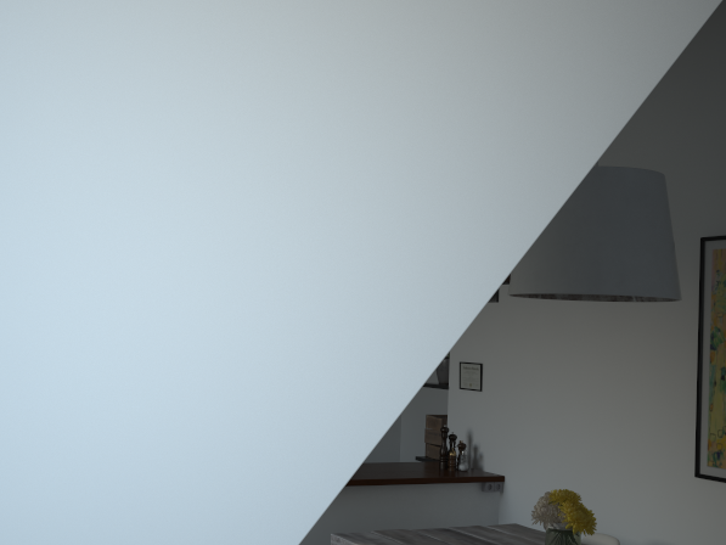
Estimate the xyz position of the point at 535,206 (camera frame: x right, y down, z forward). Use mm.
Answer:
(216, -83, 1374)

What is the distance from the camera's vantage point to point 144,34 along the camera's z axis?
1.13m

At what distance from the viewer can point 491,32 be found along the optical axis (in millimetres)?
1349

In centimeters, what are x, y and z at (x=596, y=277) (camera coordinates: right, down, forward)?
(90, 2, 423)

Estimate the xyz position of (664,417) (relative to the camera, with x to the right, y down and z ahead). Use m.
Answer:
(1.54, 0.75, 5.62)

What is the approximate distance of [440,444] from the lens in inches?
297

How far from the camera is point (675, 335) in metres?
5.60

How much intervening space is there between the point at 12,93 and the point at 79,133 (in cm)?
8

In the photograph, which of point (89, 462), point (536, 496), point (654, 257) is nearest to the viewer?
point (89, 462)

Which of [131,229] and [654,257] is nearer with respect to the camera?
[131,229]

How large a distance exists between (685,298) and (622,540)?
53.2 inches

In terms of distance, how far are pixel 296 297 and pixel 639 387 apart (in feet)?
16.0

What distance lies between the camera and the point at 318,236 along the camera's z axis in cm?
122

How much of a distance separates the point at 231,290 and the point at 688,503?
476 centimetres

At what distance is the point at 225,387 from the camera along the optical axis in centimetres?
116

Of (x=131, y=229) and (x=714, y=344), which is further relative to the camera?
(x=714, y=344)

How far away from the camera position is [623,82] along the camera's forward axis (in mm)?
1449

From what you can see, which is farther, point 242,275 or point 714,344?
point 714,344

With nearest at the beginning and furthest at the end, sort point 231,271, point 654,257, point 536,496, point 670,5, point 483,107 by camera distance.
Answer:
point 231,271
point 483,107
point 670,5
point 654,257
point 536,496

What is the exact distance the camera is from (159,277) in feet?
3.71

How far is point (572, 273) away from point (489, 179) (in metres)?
2.99

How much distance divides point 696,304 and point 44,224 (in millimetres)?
4844

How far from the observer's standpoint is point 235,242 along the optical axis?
1.18 m
